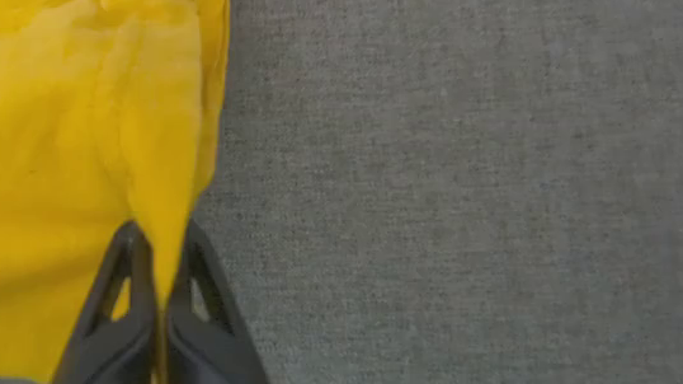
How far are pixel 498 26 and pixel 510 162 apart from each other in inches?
1.46

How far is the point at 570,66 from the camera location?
0.601 ft

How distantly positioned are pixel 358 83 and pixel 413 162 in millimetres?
25

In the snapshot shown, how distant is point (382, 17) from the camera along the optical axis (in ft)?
0.582

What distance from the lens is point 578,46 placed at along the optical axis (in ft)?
0.606

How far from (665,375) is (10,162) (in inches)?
6.38

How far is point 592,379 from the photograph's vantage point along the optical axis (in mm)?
173

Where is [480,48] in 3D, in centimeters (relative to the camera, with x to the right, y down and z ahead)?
(3.5, -3.8, 18.0)

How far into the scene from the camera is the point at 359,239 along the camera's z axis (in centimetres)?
16.7

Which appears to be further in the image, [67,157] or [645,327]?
[645,327]

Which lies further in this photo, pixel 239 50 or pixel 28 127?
pixel 239 50

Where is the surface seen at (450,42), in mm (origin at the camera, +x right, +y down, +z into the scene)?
(28, -40, 179)

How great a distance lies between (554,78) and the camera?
0.596 ft

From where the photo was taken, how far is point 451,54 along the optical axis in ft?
0.585

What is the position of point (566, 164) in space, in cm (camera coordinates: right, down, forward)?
(5.4, -0.7, 17.8)

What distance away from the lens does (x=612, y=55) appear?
0.186 meters

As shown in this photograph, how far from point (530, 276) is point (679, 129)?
0.055 meters

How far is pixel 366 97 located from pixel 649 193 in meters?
0.073

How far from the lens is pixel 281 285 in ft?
0.535

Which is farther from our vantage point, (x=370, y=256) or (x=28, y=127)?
(x=370, y=256)
